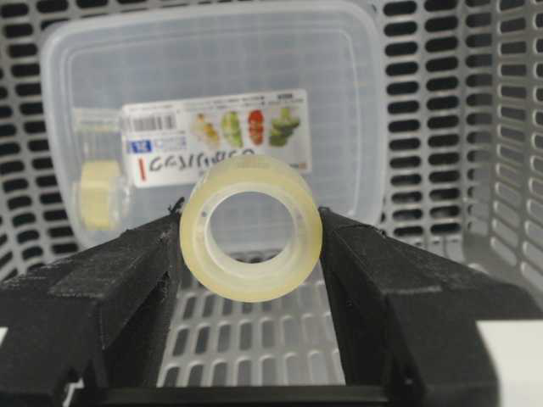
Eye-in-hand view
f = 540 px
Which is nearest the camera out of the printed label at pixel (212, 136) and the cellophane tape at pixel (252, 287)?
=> the cellophane tape
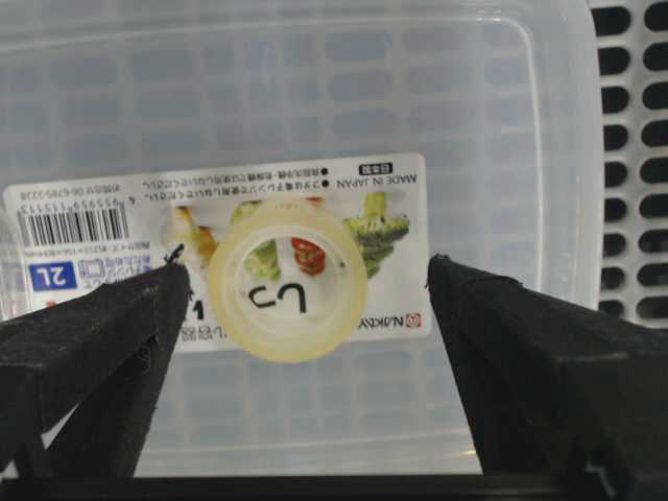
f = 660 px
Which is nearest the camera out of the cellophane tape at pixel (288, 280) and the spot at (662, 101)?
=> the cellophane tape at pixel (288, 280)
